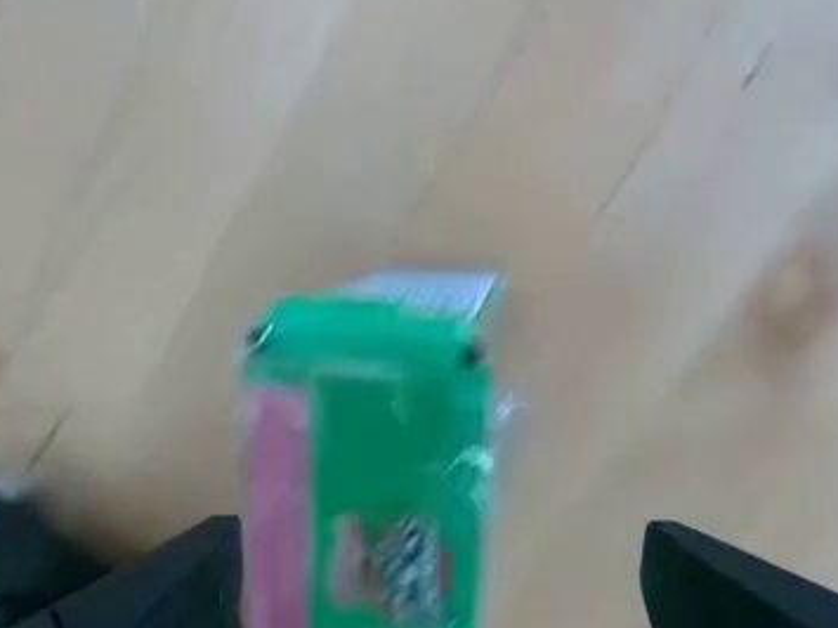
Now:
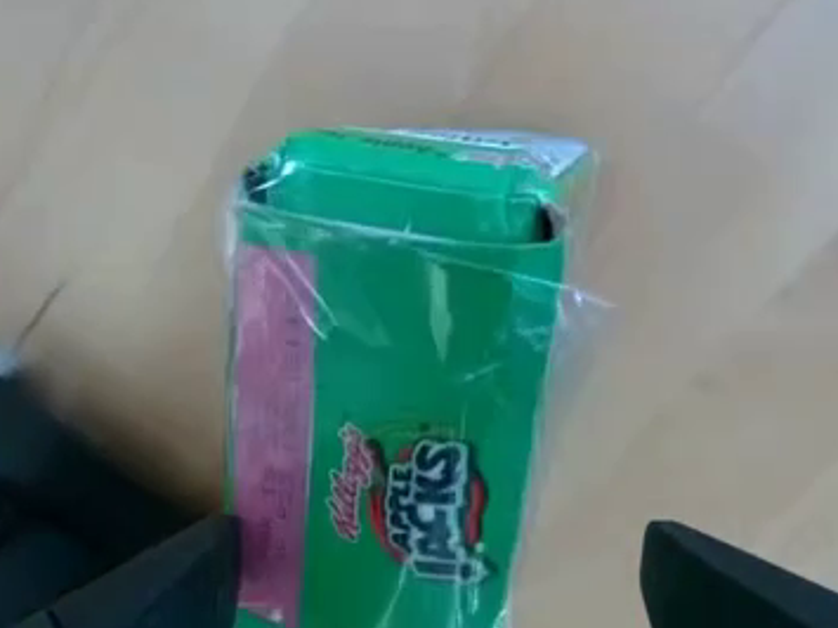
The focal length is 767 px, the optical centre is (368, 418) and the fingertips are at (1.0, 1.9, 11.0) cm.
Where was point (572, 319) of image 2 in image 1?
[498, 422]
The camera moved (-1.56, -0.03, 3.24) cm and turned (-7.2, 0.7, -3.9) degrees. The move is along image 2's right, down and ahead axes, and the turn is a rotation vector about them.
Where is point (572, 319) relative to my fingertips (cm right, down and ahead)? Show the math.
In image 1: (498, 422)
Lens distortion: small
Corrected for the turn = (498, 422) rotated by (7.2, -0.7, 3.9) degrees = (492, 334)
Disparity in x = 492 - 572 = -80 px
Pixels from centre = 492 - 368 = 124 px
Depth = (focal length · move right - pixels from centre · move ahead) / disparity = (767 · (-1.56) - 124 · 3.24) / (-80) = (-1196.52 - 401.76) / (-80) = -1598.28 / (-80) = 20.0 cm
Right of the camera = (x - centre x) · depth / focal length = (572 - 368) · 20.0 / 767 = 5.3 cm
Down from the camera = (y - centre y) · depth / focal length = (319 - 418) · 20.0 / 767 = -2.6 cm
Offset = (right, down, depth) - fingertips = (5.3, -2.6, 20.0) - (1.0, 1.9, 11.0) = (4.3, -4.5, 9.0) cm
Would the fingertips close on that exact spot? no
